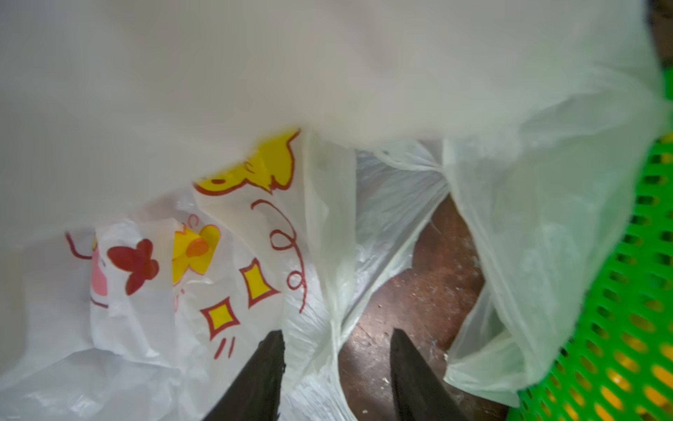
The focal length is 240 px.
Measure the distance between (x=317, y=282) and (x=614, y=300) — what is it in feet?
0.43

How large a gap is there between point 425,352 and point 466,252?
0.211 ft

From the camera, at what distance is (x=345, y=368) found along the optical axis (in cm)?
15.1

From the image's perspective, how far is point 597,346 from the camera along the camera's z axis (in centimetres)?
9.8

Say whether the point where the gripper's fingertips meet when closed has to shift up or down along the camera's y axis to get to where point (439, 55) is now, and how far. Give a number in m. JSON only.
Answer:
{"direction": "up", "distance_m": 0.126}

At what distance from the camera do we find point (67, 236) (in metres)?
0.14

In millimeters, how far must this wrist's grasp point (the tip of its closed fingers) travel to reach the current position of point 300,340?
54

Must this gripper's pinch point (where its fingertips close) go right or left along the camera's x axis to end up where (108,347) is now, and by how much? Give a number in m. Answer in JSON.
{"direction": "left", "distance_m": 0.121}

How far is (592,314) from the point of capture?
0.331 ft

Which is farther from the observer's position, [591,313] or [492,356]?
[492,356]

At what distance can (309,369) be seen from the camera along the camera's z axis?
0.14 metres

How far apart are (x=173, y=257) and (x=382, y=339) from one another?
0.13m

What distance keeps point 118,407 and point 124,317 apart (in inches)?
2.60

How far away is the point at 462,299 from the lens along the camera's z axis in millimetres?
142

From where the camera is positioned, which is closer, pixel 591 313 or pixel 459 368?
pixel 591 313

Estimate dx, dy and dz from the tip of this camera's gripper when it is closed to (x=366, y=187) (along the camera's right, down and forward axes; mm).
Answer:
(18, -62, 39)

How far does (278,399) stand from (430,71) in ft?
0.52

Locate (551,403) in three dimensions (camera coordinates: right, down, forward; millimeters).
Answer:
(105, 88, 114)

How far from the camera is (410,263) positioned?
14.0 centimetres

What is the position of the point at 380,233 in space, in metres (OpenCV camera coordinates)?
(0.027, 0.013, 0.138)

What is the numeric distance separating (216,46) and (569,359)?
0.23 meters

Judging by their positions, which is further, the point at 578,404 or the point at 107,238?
the point at 107,238

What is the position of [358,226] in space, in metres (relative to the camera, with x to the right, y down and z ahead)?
(0.013, 0.009, 0.137)

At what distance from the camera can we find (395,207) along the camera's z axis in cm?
13.6

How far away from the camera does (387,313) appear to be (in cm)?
14.5
